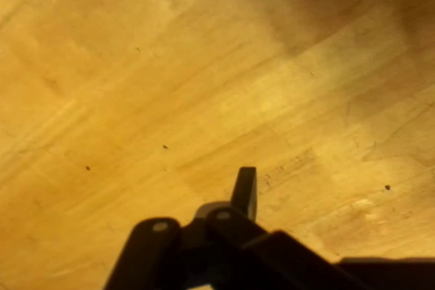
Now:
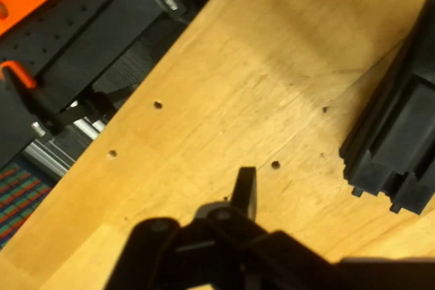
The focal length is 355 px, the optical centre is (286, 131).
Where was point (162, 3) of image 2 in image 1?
out of view
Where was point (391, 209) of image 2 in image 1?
out of view
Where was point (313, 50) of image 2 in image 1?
out of view
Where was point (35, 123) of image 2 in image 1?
out of view
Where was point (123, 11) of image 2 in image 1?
out of view
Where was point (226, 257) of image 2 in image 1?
on the gripper
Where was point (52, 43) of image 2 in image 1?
out of view
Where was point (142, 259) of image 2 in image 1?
on the gripper
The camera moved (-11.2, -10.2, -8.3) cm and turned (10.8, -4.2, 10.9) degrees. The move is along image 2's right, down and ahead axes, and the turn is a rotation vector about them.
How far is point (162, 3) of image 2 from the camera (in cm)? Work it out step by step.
Match in image 1: out of view, so can't triangulate
Depth by eye ≈ 35.6 cm
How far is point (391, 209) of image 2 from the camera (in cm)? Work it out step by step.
Match in image 1: out of view, so can't triangulate
Depth by eye ≈ 30.0 cm
